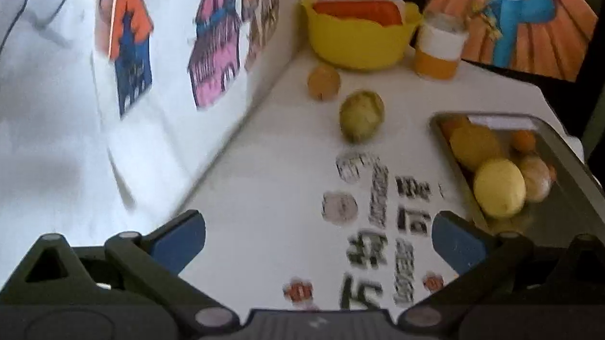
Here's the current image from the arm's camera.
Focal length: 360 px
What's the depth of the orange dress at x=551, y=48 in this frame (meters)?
0.919
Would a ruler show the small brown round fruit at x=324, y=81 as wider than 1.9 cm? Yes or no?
yes
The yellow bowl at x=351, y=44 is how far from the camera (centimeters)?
53.1
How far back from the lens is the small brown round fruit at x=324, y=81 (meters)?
0.477
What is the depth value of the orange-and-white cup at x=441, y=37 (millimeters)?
547
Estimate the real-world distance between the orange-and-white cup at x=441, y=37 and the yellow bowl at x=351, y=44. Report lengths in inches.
6.1
